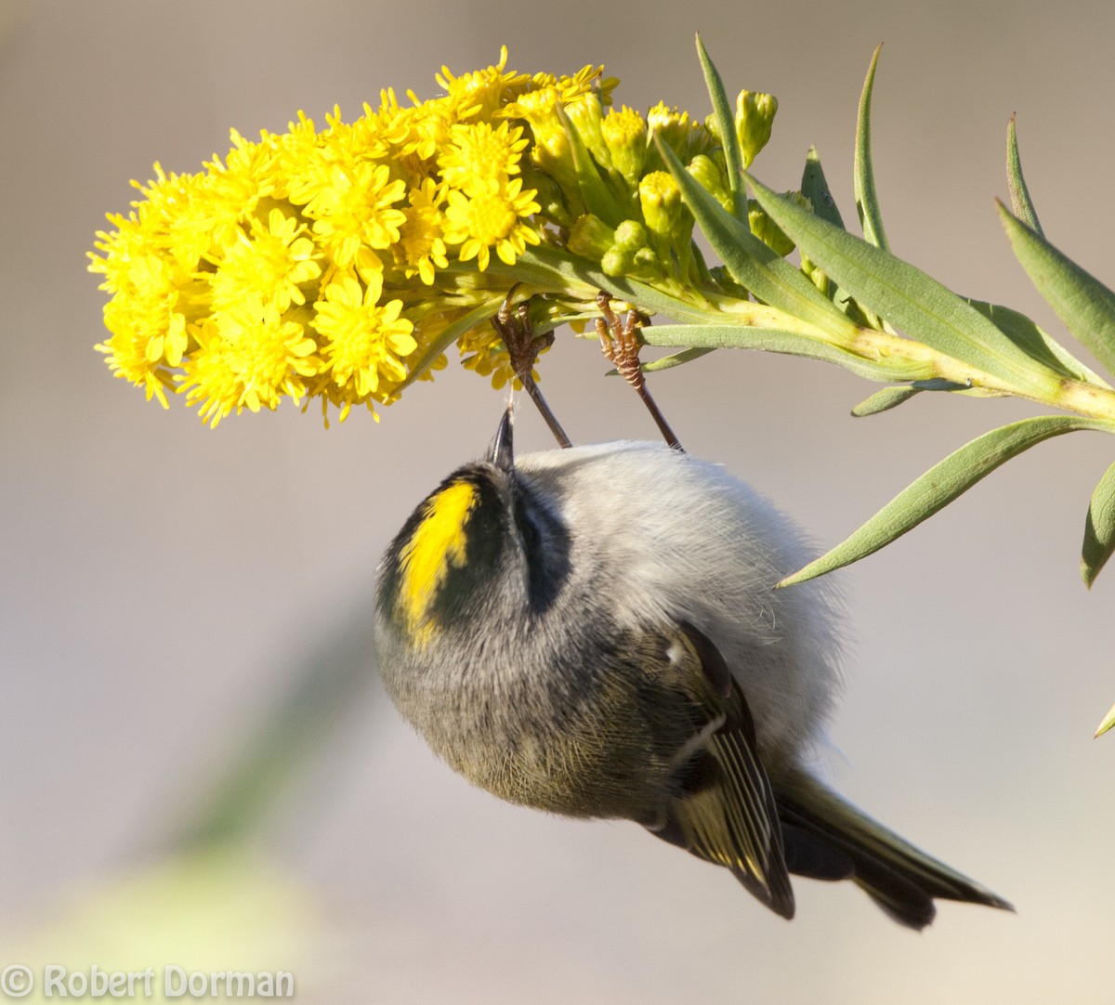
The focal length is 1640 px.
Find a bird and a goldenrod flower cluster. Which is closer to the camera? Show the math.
Bird: pixel (637, 663), depth ≈ 20.5 cm
Goldenrod flower cluster: pixel (388, 238), depth ≈ 15.8 cm
Depths: 15.8 < 20.5
Closer to the camera: goldenrod flower cluster
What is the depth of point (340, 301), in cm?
16.3
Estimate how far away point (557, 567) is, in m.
0.206
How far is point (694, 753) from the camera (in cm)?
21.3
